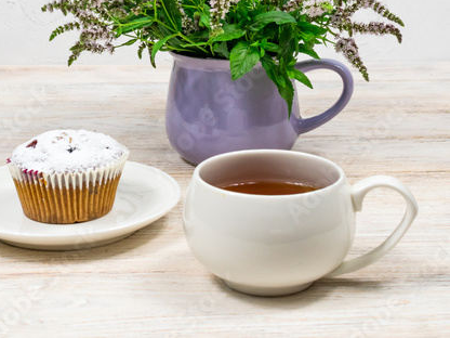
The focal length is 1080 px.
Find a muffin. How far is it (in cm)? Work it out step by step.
Location: (67, 174)
Endpoints: (14, 184), (124, 164)
Size in pixels = sqrt((124 - 14)^2 + (184 - 164)^2) = 112 px
Actual size ≈ 7.2 cm
Distance = focal length * actual size / size in pixels = 1080 * 7.2 / 112 = 69.4 cm
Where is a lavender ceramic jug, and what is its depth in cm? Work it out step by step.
Location: (237, 108)
Endpoints: (166, 113), (347, 102)
Size in pixels = sqrt((347 - 166)^2 + (113 - 102)^2) = 181 px
Actual size ≈ 13.1 cm
Distance = focal length * actual size / size in pixels = 1080 * 13.1 / 181 = 78.2 cm
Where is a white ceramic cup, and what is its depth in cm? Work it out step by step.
Location: (280, 221)
Endpoints: (183, 221), (412, 221)
Size in pixels = 412 - 183 = 229 px
Actual size ≈ 12.4 cm
Distance = focal length * actual size / size in pixels = 1080 * 12.4 / 229 = 58.5 cm
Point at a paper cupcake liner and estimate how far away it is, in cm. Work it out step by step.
Location: (67, 193)
Endpoints: (18, 196), (116, 190)
Size in pixels = sqrt((116 - 18)^2 + (196 - 190)^2) = 98 px
Actual size ≈ 6.2 cm
Distance = focal length * actual size / size in pixels = 1080 * 6.2 / 98 = 68.3 cm
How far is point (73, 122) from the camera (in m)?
0.91
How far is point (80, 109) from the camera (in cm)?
95.1
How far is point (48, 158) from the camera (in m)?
0.70
